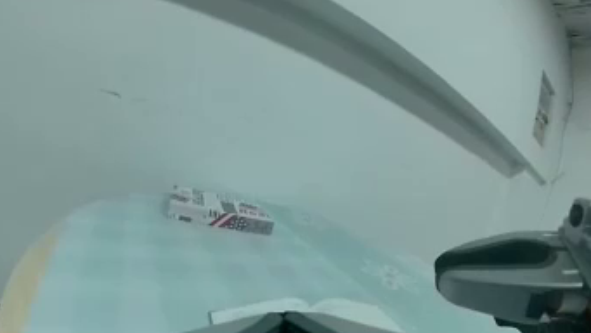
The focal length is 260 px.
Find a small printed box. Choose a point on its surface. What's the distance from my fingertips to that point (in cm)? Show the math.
Where the fingertips would meet: pixel (289, 309), depth ≈ 11.0 cm
Small printed box: pixel (191, 207), depth ≈ 57.3 cm
Ahead = object depth - fingertip depth = 57.3 - 11.0 = 46.3 cm
Right of the fingertips ≈ -18.7 cm
Down from the fingertips ≈ -1.4 cm
Distance = √(ahead² + right² + down²) = √(46.3² + (-18.7)² + (-1.4)²) = 50.0 cm
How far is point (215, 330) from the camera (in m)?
0.09
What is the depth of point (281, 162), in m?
1.01
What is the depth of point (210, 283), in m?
0.37
